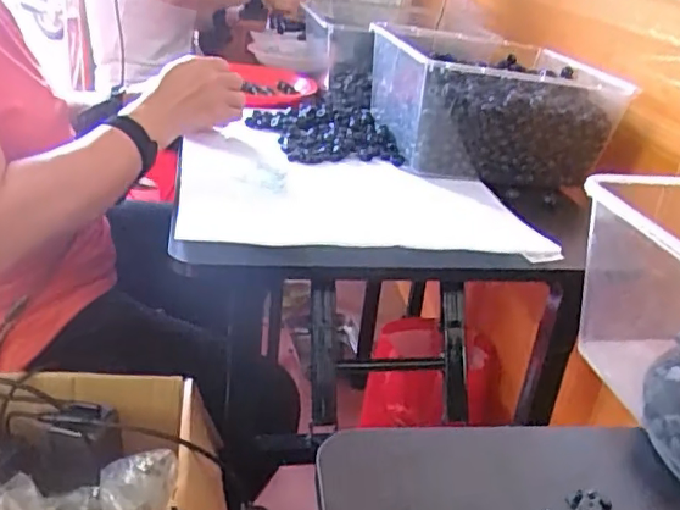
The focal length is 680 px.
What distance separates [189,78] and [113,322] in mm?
339

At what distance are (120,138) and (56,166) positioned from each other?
0.081m

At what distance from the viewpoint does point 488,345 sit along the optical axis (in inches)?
55.86

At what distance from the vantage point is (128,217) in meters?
1.004

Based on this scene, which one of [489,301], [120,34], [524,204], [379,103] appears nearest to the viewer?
[524,204]

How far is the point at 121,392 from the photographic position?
73.4 centimetres

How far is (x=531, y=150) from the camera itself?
89.9 centimetres

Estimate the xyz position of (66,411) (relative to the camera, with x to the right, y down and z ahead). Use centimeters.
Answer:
(-25.9, 14.8, 64.7)

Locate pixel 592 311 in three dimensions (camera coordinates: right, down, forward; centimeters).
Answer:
(27.6, 6.2, 74.8)

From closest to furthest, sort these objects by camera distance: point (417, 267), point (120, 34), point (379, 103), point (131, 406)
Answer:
1. point (417, 267)
2. point (131, 406)
3. point (379, 103)
4. point (120, 34)

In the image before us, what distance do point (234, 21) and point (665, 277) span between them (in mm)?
1296

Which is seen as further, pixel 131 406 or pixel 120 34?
pixel 120 34

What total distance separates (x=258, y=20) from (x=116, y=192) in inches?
41.40

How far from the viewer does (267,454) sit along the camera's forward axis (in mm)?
764

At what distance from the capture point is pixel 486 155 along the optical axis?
90.3 centimetres

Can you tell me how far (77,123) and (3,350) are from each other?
32.7 cm

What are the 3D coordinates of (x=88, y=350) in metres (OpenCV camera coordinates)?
(-0.338, 0.128, 0.918)

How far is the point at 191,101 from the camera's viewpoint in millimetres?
845

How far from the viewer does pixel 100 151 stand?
0.735 metres

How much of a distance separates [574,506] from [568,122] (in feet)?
2.037

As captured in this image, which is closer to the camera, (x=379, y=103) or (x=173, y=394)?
(x=173, y=394)

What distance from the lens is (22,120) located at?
2.428 ft

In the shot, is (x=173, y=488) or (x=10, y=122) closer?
(x=173, y=488)
